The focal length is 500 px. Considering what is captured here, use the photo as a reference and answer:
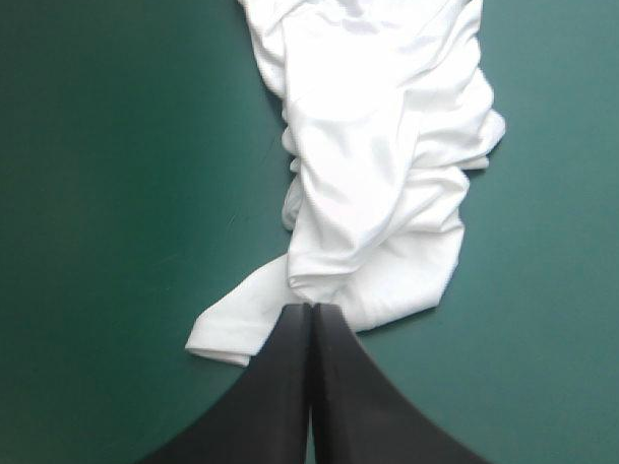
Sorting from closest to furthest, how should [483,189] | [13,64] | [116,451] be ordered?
[116,451], [483,189], [13,64]

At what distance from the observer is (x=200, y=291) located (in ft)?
1.293

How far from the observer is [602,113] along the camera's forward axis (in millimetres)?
450

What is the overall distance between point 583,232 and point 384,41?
25.5 cm

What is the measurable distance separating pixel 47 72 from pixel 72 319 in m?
0.277

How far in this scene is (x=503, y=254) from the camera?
0.396 meters

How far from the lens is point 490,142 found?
0.435 m

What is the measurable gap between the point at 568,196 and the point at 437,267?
130 millimetres

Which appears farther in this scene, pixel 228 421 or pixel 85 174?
pixel 85 174

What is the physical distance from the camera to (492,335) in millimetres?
367

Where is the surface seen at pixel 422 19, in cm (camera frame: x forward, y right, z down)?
(50.6, 11.5, -21.7)

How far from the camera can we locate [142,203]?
1.420ft

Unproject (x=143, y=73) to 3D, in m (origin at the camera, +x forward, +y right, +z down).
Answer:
(0.504, -0.168, -0.161)

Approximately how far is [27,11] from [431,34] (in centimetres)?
44.8

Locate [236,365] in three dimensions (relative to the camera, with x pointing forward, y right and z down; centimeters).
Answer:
(36.8, -5.3, 9.6)

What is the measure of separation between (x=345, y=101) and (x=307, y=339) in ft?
1.242

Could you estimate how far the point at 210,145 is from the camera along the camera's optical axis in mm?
459

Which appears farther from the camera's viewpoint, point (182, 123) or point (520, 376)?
point (182, 123)

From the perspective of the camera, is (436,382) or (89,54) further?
(89,54)

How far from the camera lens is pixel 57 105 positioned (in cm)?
49.1

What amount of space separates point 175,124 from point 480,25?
1.053 ft

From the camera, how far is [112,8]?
55.3 cm

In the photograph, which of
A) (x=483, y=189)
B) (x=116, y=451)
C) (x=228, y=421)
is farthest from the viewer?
(x=483, y=189)
